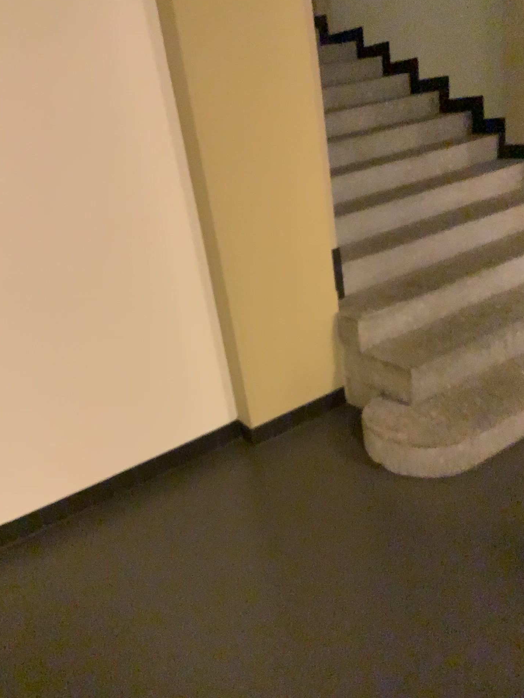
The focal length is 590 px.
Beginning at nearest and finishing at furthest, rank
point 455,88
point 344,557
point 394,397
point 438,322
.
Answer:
point 344,557, point 394,397, point 438,322, point 455,88

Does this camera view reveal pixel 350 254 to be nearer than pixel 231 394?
No

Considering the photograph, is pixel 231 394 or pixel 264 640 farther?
pixel 231 394

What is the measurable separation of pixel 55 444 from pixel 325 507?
3.46ft

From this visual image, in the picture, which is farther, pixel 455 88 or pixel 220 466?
pixel 455 88

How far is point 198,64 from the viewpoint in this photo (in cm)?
208

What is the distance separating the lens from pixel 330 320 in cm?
268

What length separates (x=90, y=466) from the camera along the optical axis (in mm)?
2385

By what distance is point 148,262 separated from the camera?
230cm

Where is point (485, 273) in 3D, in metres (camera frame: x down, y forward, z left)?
(-0.38, 3.01, -1.13)

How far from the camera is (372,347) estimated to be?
103 inches

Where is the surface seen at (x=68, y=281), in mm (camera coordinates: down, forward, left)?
(-245, 2149, 702)

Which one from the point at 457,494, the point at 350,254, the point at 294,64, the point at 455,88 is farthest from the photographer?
the point at 455,88

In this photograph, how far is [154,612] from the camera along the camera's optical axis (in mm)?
1846

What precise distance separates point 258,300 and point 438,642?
141 centimetres

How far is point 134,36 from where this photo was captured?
6.72 feet

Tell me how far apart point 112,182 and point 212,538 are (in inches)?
52.5

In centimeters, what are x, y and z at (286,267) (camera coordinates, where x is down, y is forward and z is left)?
(-34, 251, -10)

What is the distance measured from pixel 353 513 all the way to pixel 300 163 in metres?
1.38

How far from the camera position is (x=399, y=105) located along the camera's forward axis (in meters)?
4.29

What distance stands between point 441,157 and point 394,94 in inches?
36.4

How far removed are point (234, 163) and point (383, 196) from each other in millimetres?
1490

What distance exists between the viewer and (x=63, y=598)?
196cm
